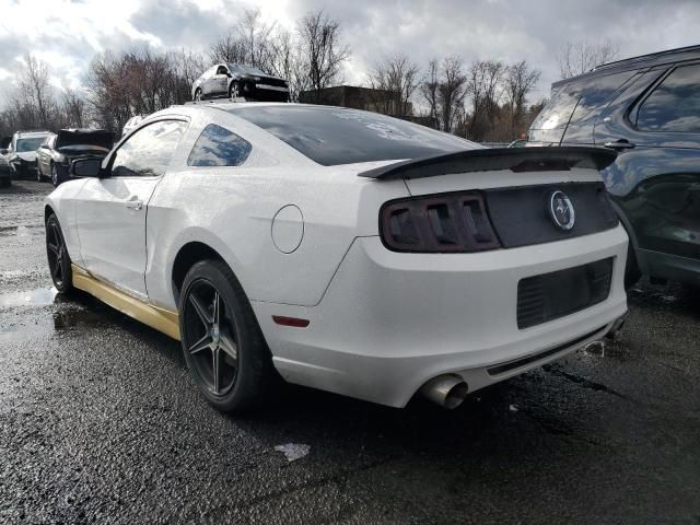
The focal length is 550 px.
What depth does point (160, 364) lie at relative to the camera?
10.7 ft

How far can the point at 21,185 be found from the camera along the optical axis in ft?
65.5

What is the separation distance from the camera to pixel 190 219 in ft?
8.64

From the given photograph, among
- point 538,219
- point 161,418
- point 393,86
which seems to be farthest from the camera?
point 393,86

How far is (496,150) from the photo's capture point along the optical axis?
2055 mm

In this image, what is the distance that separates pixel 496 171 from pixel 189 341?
5.60 feet

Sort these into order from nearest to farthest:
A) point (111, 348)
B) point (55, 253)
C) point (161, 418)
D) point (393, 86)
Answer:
point (161, 418)
point (111, 348)
point (55, 253)
point (393, 86)

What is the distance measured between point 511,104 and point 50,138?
48.4 meters

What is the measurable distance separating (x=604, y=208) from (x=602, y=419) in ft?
3.24

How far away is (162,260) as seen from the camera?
2.92 metres

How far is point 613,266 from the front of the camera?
2.51 metres

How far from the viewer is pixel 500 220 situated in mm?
2068

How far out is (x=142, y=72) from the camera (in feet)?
152

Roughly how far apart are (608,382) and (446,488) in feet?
4.62

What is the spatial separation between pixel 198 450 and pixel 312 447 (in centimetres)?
48

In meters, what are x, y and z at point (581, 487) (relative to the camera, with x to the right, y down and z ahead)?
(0.84, 0.82, 2.02)

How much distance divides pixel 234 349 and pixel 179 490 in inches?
25.9

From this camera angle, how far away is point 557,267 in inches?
84.3

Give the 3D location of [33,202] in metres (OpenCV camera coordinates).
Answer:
(-7.95, -1.50, 13.88)

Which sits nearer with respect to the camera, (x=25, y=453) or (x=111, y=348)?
(x=25, y=453)

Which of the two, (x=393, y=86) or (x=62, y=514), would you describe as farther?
(x=393, y=86)

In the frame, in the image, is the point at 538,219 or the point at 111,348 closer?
the point at 538,219

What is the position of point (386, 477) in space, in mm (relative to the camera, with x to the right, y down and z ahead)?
(139, 815, 2096)
